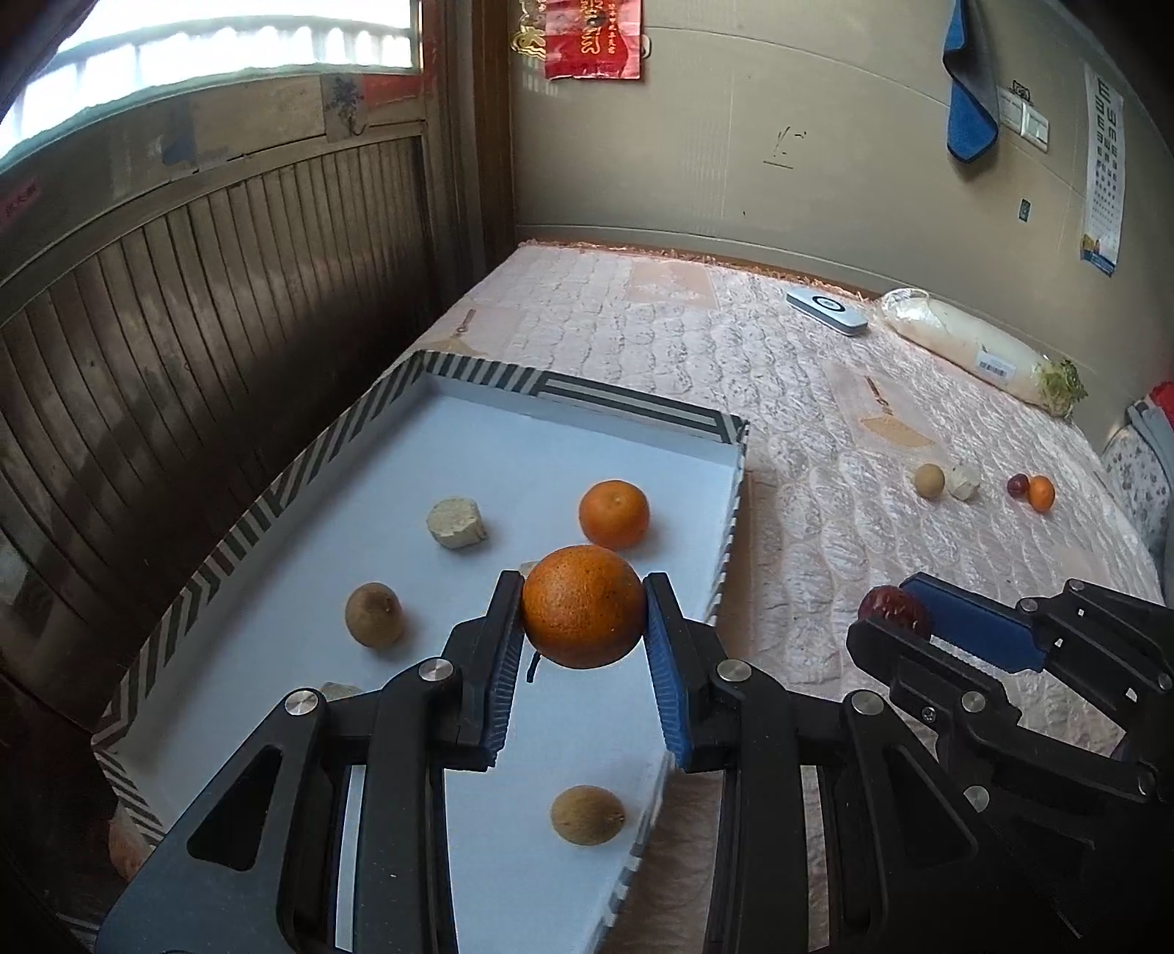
I'm wondering whether the orange near (580, 597) is less wide than 4.3cm.
Yes.
What's the z-distance of the tray from the camera?
28cm.
Need the closer of the round brown fruit near (373, 614) and the orange near (580, 597) to the camera.
The orange.
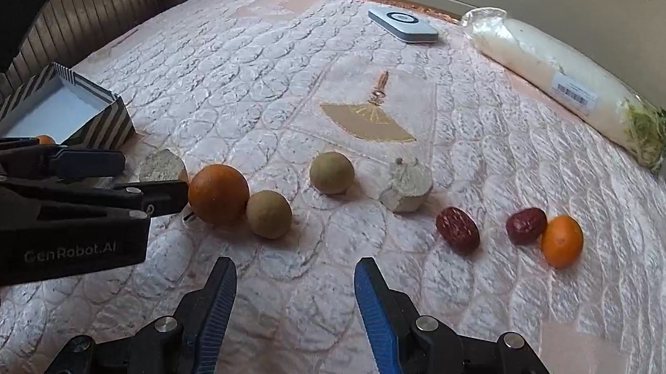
I'm wondering whether the firm round fruit near (218, 189) is less wide than 2cm.
No.
What's the z-distance of the firm round fruit near (218, 189) from the camera?
15cm.
